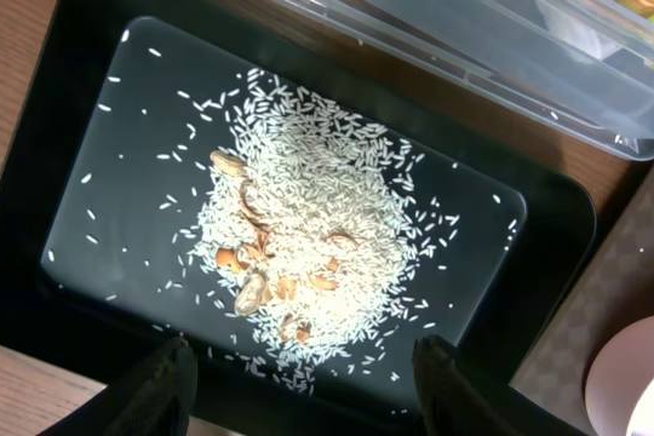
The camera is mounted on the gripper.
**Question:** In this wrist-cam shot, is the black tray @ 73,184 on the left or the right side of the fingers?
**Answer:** I'd say left.

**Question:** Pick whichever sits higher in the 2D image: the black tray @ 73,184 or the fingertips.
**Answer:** The black tray @ 73,184 is higher in the 2D image.

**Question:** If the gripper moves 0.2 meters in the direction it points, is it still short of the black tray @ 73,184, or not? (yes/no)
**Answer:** No

